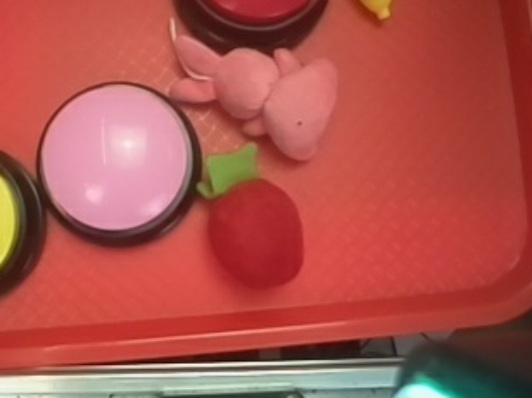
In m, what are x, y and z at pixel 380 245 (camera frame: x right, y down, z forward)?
(0.063, 0.026, 0.323)

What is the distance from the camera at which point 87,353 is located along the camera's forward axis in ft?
0.918

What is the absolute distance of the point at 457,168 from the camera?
1.104ft

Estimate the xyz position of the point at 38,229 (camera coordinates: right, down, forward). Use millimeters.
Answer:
(-118, 16, 287)

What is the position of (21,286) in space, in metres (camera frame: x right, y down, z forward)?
(-0.129, 0.047, 0.288)

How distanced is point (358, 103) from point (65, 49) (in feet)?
0.544

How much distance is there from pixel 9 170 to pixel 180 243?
9.7 cm

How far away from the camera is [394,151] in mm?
331

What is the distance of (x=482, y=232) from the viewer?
0.336 metres

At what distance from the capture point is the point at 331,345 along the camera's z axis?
1.020 ft

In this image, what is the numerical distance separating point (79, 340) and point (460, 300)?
0.674ft

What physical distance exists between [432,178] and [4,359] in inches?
9.91

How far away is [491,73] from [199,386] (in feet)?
0.795

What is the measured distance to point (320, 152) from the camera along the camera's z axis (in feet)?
1.059

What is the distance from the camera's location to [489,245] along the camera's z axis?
335 millimetres

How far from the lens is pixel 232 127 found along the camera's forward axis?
0.310m

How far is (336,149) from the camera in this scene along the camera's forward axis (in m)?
0.325

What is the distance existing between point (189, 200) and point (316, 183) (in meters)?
0.073
